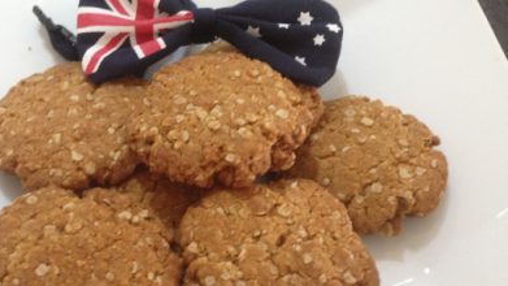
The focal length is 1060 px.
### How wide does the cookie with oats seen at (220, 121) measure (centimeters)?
~7.3 cm

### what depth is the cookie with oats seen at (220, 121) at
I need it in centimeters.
~41.9 cm

